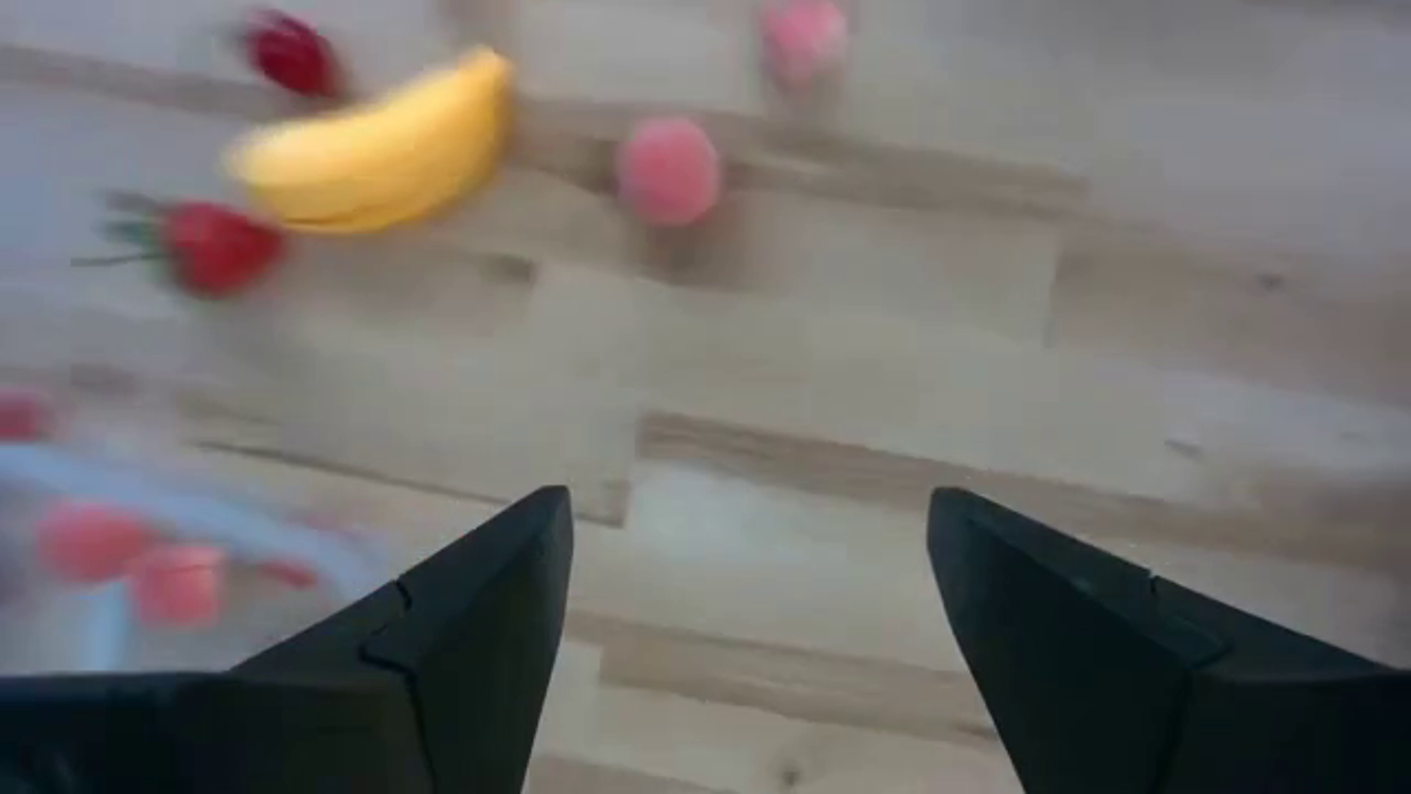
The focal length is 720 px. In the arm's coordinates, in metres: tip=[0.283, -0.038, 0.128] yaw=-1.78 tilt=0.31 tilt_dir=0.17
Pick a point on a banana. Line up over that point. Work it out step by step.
Banana: pixel (356, 168)
Spot straight below the gripper: (780, 420)
Offset right in the picture ≈ -0.131 m
Offset up in the picture ≈ 0.079 m
Picture right, in the arm's axes = (cos(yaw), sin(yaw)) = (cos(-1.78), sin(-1.78)) = (-0.208, -0.978)
Picture up, in the arm's axes = (-sin(yaw), cos(yaw)) = (0.978, -0.208)
Move = offset right × picture right + offset up × picture up = -0.131 × (-0.208, -0.978) + 0.079 × (0.978, -0.208) = (0.105, 0.112) m
Target = tip + move = (0.283, -0.038) + (0.105, 0.112) = (0.388, 0.074) m
Distance to move = √(0.105² + 0.112²) = 0.154 m
Lined up to begin with (within 0.02 m)? 0.154 ≥ 0.02, so no
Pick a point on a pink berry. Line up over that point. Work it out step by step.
Pink berry: pixel (91, 537)
Spot straight below the gripper: (780, 420)
Offset right in the picture ≈ -0.232 m
Offset up in the picture ≈ -0.041 m
Picture right, in the arm's axes = (cos(yaw), sin(yaw)) = (cos(-1.78), sin(-1.78)) = (-0.208, -0.978)
Picture up, in the arm's axes = (-sin(yaw), cos(yaw)) = (0.978, -0.208)
Move = offset right × picture right + offset up × picture up = -0.232 × (-0.208, -0.978) + (-0.041) × (0.978, -0.208) = (0.008, 0.235) m
Target = tip + move = (0.283, -0.038) + (0.008, 0.235) = (0.291, 0.197) m
Distance to move = √(0.008² + 0.235²) = 0.235 m
Lined up to begin with (within 0.02 m)? 0.235 ≥ 0.02, so no
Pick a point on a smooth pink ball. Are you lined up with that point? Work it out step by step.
Smooth pink ball: pixel (669, 162)
Spot straight below the gripper: (780, 420)
Offset right in the picture ≈ -0.034 m
Offset up in the picture ≈ 0.081 m
Picture right, in the arm's axes = (cos(yaw), sin(yaw)) = (cos(-1.78), sin(-1.78)) = (-0.208, -0.978)
Picture up, in the arm's axes = (-sin(yaw), cos(yaw)) = (0.978, -0.208)
Move = offset right × picture right + offset up × picture up = -0.034 × (-0.208, -0.978) + 0.081 × (0.978, -0.208) = (0.086, 0.016) m
Target = tip + move = (0.283, -0.038) + (0.086, 0.016) = (0.369, -0.022) m
Distance to move = √(0.086² + 0.016²) = 0.087 m
Lined up (within 0.02 m)? 0.087 ≥ 0.02, so no
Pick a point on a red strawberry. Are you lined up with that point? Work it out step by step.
Red strawberry: pixel (292, 56)
Spot straight below the gripper: (780, 420)
Offset right in the picture ≈ -0.158 m
Offset up in the picture ≈ 0.118 m
Picture right, in the arm's axes = (cos(yaw), sin(yaw)) = (cos(-1.78), sin(-1.78)) = (-0.208, -0.978)
Picture up, in the arm's axes = (-sin(yaw), cos(yaw)) = (0.978, -0.208)
Move = offset right × picture right + offset up × picture up = -0.158 × (-0.208, -0.978) + 0.118 × (0.978, -0.208) = (0.148, 0.130) m
Target = tip + move = (0.283, -0.038) + (0.148, 0.130) = (0.431, 0.092) m
Distance to move = √(0.148² + 0.130²) = 0.197 m
Lined up (within 0.02 m)? 0.197 ≥ 0.02, so no
